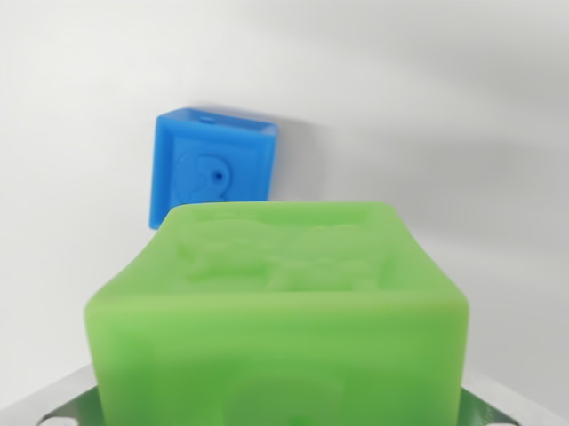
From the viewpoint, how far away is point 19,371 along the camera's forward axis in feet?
0.976

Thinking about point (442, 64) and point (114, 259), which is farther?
point (114, 259)

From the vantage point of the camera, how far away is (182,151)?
0.680ft

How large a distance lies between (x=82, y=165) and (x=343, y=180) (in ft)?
0.491

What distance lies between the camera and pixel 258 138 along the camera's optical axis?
20.4cm

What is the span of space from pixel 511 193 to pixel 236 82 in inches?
6.57

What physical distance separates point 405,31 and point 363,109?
4.4 centimetres

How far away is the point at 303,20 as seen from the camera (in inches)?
9.28

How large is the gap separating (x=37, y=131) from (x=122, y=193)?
5.6cm

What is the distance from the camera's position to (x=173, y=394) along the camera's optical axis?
7.6cm

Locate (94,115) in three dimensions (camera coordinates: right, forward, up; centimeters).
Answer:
(-10.9, 25.1, 5.5)

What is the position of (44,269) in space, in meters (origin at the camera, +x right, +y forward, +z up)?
(-0.150, 0.277, -0.034)

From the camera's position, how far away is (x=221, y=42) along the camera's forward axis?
23.9cm

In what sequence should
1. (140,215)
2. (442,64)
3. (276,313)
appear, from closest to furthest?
(276,313)
(442,64)
(140,215)

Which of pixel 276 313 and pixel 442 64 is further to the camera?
pixel 442 64

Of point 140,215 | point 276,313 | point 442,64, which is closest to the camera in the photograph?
point 276,313

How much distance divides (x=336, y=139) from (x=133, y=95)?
114mm

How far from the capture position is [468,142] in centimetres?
25.1

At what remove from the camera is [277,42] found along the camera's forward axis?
9.40 inches

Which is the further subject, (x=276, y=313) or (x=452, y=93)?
(x=452, y=93)

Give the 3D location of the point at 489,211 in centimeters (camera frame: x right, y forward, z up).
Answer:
(11.5, 26.2, 0.1)

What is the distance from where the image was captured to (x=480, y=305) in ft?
0.916

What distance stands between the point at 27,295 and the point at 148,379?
251 millimetres
